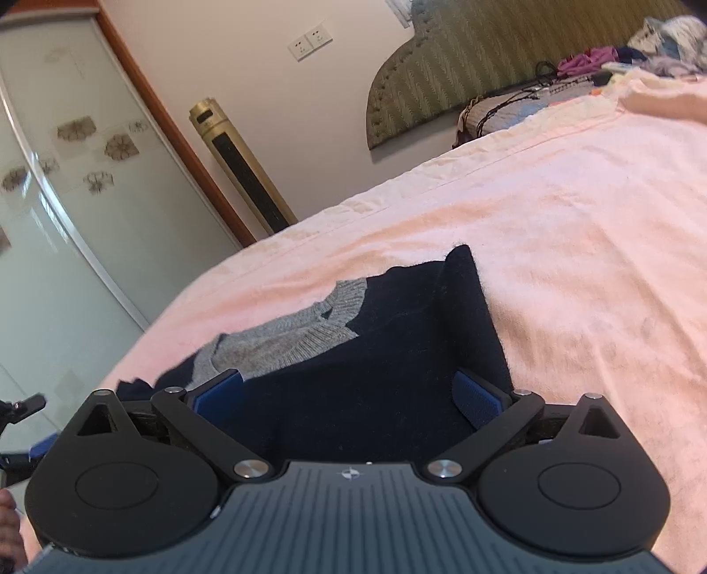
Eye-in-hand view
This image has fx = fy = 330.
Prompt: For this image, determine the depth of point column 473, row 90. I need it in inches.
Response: Roughly 39 inches.

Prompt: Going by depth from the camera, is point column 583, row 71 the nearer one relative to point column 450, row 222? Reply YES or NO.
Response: NO.

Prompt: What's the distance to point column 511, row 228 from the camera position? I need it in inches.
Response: Roughly 8 inches.

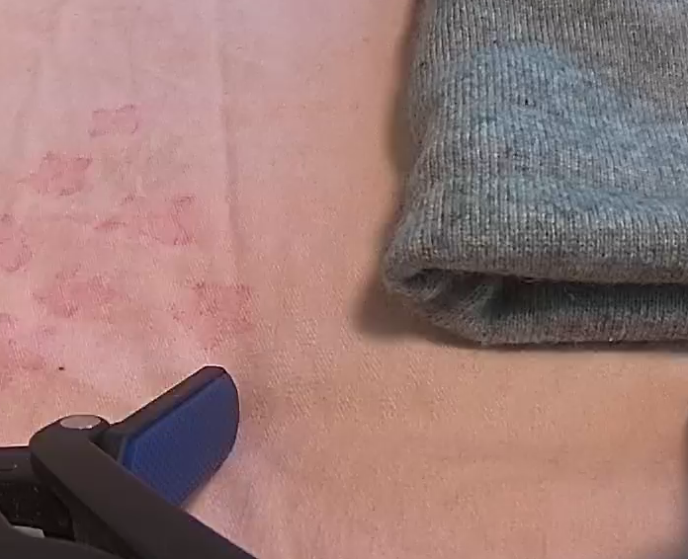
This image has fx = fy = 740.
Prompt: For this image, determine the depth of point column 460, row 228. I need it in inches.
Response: Roughly 5 inches.

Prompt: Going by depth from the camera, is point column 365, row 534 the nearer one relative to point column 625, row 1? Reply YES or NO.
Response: YES.

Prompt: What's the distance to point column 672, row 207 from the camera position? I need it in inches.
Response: Roughly 5 inches.

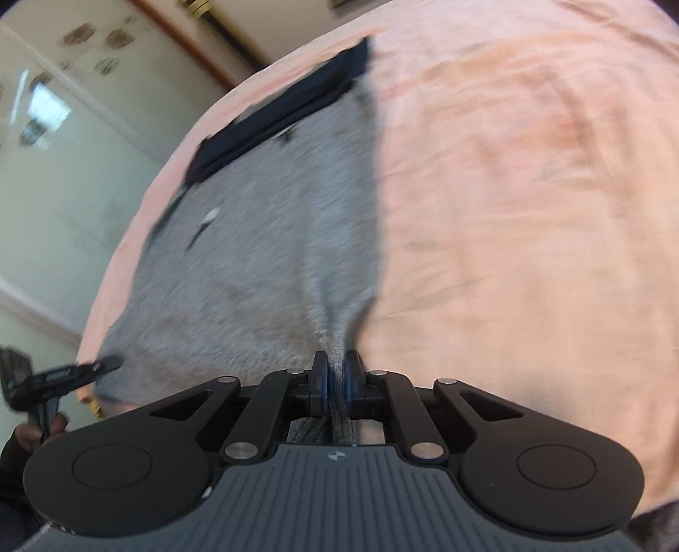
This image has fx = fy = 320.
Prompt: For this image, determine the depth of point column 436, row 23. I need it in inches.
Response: Roughly 12 inches.

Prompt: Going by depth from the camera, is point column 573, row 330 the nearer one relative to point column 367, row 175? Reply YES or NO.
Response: YES.

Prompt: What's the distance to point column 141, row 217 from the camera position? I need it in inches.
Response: Roughly 25 inches.

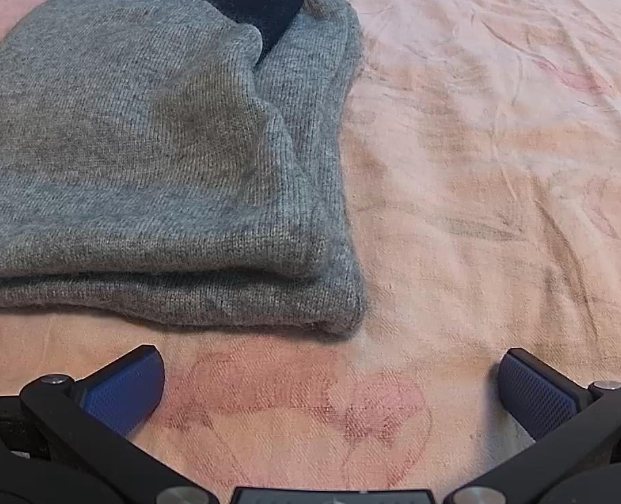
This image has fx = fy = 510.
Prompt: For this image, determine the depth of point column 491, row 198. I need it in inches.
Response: Roughly 8 inches.

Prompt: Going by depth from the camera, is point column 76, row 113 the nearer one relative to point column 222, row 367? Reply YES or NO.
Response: NO.

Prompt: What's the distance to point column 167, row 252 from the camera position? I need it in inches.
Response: Roughly 6 inches.

